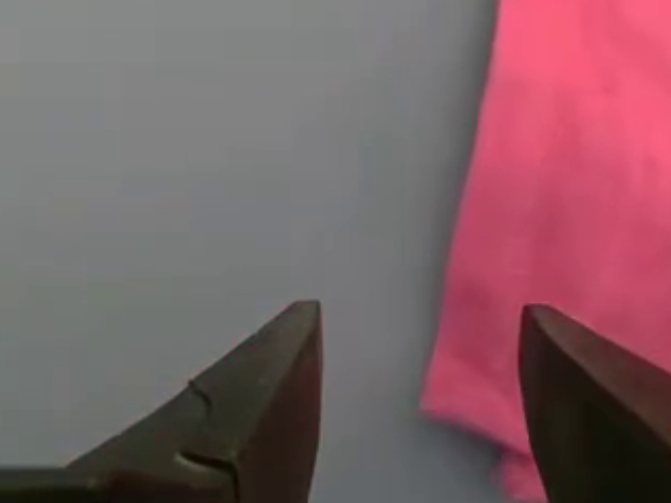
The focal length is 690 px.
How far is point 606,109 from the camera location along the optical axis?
0.471ft

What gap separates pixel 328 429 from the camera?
0.453ft

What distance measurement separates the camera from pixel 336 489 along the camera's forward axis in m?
0.136

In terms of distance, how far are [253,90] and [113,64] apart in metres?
0.033

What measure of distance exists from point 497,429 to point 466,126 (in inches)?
2.46

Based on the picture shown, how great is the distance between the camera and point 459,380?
13.5 centimetres

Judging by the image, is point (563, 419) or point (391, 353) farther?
point (391, 353)

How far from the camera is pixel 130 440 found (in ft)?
0.211

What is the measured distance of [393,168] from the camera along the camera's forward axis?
0.147 meters

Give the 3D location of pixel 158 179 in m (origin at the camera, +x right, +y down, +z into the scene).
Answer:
(-0.038, -0.016, 0.150)

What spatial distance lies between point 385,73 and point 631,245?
6.3 centimetres

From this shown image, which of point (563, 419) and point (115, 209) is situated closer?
point (563, 419)

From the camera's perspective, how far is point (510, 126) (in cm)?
14.4

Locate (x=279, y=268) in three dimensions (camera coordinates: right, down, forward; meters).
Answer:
(-0.011, 0.003, 0.144)

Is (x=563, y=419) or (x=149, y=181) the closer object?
(x=563, y=419)

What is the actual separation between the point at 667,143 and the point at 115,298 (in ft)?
0.393

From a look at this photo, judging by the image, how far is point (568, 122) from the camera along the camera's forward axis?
0.144 m

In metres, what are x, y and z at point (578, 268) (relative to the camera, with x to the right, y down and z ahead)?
(0.049, 0.003, 0.138)

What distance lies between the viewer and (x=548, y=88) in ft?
0.478
